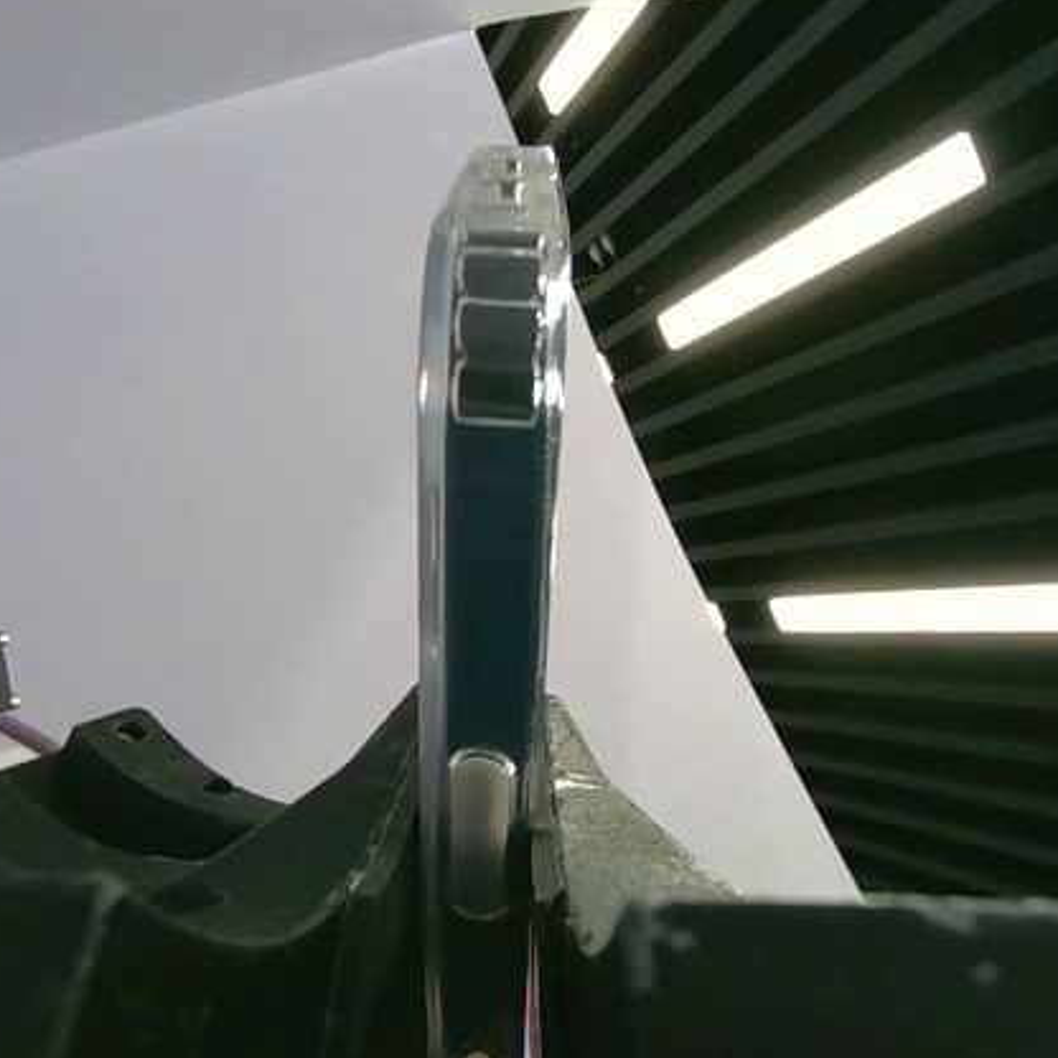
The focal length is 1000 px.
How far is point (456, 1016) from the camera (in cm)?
9.7
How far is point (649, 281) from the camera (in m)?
2.978
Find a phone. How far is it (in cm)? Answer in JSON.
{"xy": [497, 288], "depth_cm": 7.8}
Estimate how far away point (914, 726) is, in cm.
268.8
